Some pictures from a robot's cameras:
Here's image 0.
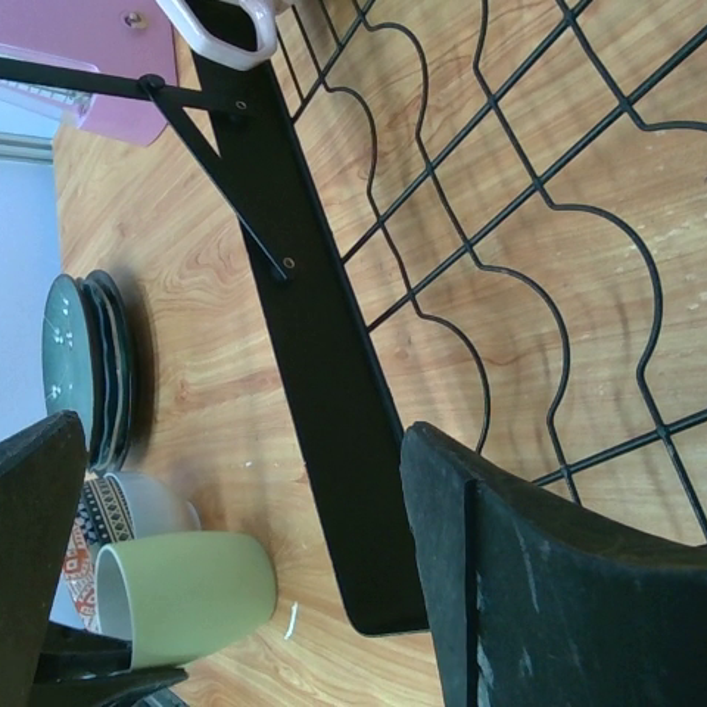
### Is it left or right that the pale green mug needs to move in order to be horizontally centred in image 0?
right

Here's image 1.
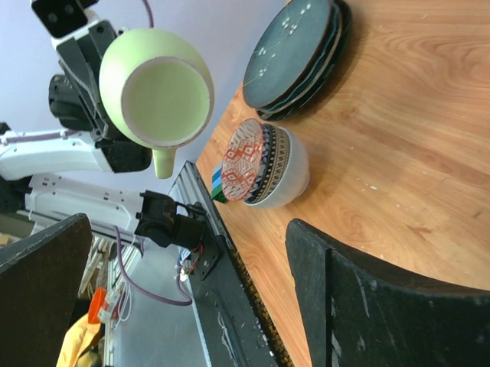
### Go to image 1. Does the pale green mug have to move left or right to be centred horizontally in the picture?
right

